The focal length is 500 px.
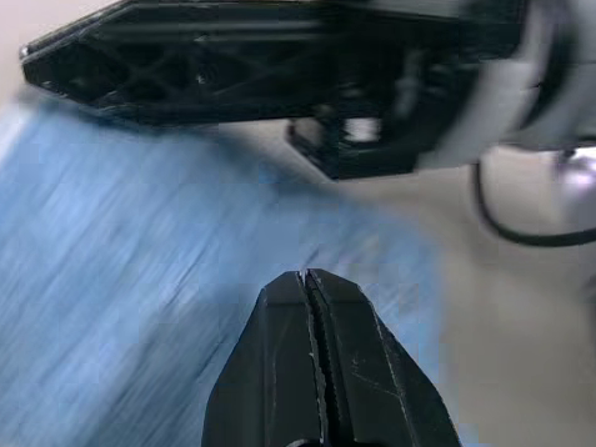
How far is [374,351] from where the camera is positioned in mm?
69

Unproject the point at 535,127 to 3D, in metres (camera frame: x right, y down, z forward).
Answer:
(0.069, -0.028, 0.152)

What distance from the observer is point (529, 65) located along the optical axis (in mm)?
125

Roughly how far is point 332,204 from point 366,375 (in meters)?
0.089

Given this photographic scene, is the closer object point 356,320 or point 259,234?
point 356,320

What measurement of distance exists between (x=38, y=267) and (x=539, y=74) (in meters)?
0.132

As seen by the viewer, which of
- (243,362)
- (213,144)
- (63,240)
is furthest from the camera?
(213,144)

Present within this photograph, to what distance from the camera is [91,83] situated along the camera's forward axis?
11.3cm

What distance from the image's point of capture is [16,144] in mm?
107

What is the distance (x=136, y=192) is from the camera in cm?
11.4

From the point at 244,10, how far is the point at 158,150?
0.129ft

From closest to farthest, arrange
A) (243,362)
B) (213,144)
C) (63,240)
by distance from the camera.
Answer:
(243,362)
(63,240)
(213,144)

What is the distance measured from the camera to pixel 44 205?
0.333 ft

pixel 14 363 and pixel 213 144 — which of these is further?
pixel 213 144

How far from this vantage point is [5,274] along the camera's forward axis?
90mm

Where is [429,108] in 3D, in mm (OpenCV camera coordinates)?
(32, -28, 125)

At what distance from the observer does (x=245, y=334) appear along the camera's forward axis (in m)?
0.075

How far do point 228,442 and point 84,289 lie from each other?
5.3 cm

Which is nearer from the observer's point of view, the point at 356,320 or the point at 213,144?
the point at 356,320

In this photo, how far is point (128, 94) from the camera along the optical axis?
4.56 inches

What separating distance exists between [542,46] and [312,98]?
0.060 metres

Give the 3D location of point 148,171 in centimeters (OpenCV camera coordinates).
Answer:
(-3.7, -1.3, 11.9)

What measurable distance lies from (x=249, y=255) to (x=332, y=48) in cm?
5.4
